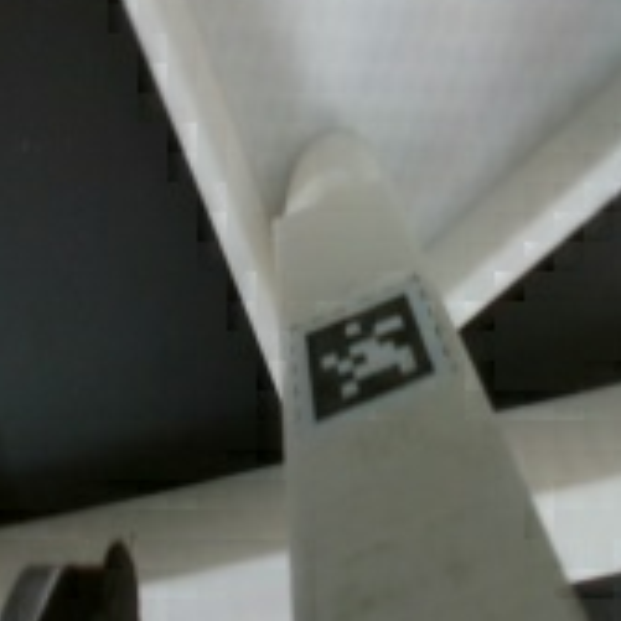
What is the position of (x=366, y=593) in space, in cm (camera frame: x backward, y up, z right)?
(-7.1, -1.9, 0.7)

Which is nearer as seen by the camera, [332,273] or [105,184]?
[332,273]

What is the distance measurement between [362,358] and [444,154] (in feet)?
0.297

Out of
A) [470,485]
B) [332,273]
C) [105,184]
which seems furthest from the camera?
[105,184]

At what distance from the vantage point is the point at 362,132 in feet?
0.594

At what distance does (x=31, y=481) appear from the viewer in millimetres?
220

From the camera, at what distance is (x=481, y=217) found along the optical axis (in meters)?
0.184

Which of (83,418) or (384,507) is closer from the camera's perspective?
(384,507)

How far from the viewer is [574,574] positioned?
183mm

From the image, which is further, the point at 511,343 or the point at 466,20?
the point at 511,343

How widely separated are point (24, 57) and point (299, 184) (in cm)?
8.7

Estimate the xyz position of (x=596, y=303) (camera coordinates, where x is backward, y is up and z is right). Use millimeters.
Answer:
(-193, 1, 97)

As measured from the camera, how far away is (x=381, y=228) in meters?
0.137

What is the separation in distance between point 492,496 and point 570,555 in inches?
4.91

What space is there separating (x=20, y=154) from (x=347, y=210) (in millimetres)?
110

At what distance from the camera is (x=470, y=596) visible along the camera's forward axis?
0.067m

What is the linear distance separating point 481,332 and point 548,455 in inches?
1.22

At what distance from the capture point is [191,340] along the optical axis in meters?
0.204

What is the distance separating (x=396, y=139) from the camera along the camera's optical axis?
181mm

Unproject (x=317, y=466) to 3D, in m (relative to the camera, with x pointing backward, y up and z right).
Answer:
(-0.088, -0.013, 0.001)

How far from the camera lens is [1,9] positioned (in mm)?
182

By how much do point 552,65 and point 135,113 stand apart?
12.9 cm

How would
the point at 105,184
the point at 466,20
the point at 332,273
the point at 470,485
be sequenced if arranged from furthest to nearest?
the point at 105,184 > the point at 466,20 > the point at 332,273 > the point at 470,485
